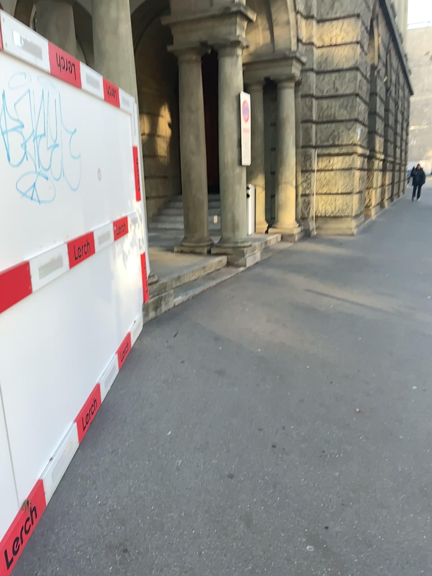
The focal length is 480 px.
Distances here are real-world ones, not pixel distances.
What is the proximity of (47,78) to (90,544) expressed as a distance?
84.6 inches

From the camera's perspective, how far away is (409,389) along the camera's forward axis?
333 cm

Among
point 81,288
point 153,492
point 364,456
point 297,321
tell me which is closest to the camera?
point 153,492

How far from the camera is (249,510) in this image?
2.18 meters

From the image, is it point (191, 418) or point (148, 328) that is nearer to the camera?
point (191, 418)

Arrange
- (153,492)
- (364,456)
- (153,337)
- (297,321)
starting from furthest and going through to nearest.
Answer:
(297,321) > (153,337) > (364,456) > (153,492)

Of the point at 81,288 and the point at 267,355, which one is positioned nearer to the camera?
the point at 81,288

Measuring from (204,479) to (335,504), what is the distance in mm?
637

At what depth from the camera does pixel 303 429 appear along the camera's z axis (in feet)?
9.34

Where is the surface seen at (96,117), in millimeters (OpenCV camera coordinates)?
(-798, -1111, 3236)

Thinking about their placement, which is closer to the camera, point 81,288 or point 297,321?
point 81,288

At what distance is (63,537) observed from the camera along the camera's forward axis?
6.71 feet

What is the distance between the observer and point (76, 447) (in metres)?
2.69

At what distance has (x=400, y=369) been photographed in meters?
3.65

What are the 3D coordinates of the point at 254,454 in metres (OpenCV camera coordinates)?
(0.21, 0.94, 2.61)

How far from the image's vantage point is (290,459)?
2559 millimetres

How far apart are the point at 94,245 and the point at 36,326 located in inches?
43.4

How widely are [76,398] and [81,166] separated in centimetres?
137

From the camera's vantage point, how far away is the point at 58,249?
8.23 ft

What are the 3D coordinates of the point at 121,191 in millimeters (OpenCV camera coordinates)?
(-794, -767, 4070)

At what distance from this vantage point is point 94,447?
270 centimetres

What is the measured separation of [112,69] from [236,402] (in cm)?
328

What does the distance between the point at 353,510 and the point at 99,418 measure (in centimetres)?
161
